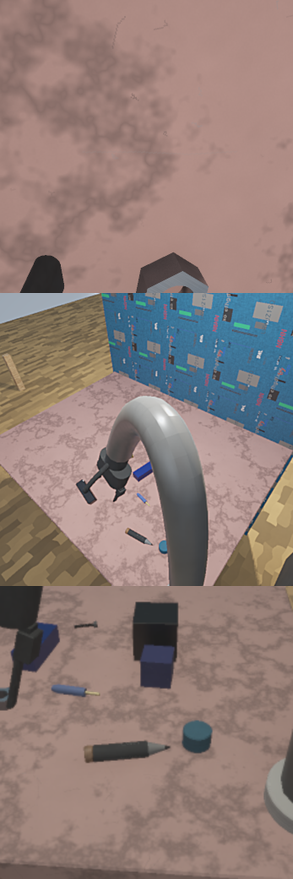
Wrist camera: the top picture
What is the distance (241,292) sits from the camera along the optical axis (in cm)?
17.2

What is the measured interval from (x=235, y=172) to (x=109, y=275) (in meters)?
0.07

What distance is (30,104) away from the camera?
0.13 m

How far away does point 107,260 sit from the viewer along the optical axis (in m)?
0.15

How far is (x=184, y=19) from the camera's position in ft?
0.43

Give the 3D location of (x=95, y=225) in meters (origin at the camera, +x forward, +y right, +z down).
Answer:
(0.146, -0.019, 0.030)

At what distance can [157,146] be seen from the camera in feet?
0.47

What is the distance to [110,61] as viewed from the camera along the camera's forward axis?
0.13 meters

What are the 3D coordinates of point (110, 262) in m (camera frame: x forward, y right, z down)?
(0.153, -0.014, 0.046)

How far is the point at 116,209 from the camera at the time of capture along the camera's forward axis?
0.15m

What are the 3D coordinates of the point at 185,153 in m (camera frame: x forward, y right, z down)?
(0.145, 0.016, 0.003)

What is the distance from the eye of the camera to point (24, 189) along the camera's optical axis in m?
0.14

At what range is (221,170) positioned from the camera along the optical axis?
0.15 meters
